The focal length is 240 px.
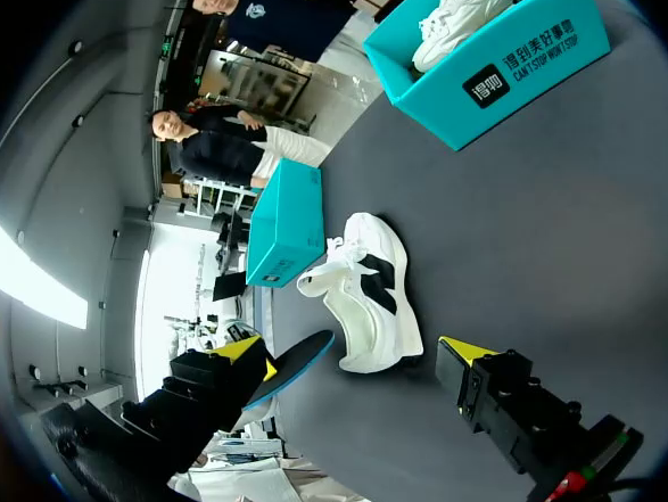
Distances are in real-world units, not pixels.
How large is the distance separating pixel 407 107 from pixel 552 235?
0.764 feet

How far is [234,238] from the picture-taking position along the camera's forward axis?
3529 mm

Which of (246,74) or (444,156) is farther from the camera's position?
(246,74)

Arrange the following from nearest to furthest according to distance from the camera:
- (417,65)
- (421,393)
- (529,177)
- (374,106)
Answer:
(529,177) < (421,393) < (417,65) < (374,106)

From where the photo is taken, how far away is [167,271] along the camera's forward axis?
3795 mm

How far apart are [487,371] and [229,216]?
15.213 ft

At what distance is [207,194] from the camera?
14.013 feet

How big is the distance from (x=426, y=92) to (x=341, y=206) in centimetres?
39.2

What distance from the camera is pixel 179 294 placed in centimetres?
370.2

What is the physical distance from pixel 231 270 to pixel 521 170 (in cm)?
446.2

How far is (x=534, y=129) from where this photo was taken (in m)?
0.201

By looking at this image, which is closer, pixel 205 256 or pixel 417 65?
pixel 417 65

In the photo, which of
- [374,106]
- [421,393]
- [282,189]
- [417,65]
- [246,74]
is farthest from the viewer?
[246,74]

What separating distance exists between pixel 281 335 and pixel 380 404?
55.8cm

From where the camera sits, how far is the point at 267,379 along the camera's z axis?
0.863ft

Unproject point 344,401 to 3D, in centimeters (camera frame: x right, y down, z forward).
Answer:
(1.7, 34.2, 46.9)

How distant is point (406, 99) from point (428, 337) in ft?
1.082

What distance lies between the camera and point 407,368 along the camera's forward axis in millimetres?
341

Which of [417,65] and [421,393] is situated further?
[417,65]

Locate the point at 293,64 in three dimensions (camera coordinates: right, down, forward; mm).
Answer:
(-1002, -4132, 4072)

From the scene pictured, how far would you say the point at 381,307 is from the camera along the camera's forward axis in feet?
1.066

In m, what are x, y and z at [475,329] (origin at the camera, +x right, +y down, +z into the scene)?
(0.180, 0.102, 0.258)

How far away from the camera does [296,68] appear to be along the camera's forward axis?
411.4 cm
